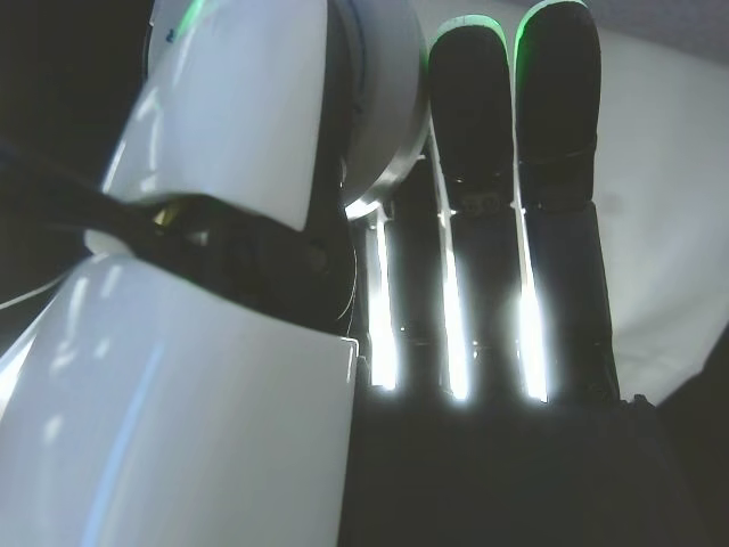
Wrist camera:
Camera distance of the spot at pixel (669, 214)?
28.2 centimetres.
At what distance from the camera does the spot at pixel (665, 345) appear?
30.5 centimetres.
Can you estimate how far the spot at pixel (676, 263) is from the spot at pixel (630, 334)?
7.1 centimetres.
